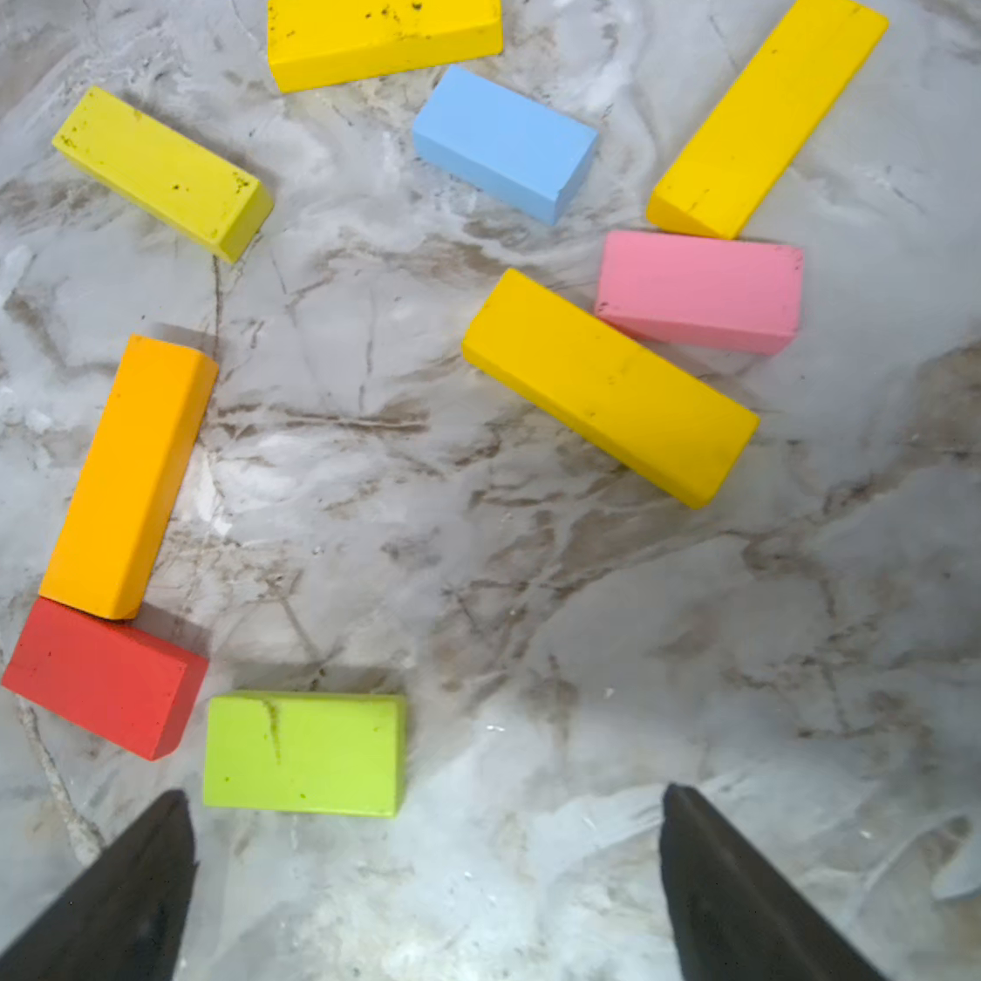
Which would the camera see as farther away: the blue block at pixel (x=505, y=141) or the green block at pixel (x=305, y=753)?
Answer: The blue block
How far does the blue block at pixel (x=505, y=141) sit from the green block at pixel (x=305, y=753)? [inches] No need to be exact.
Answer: 8 in
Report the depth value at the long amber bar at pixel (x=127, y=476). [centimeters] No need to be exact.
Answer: 20 cm
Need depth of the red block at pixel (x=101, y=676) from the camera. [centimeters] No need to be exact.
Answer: 19 cm
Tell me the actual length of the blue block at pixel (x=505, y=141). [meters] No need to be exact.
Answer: 0.06 m
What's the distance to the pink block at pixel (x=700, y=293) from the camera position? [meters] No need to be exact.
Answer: 0.18 m
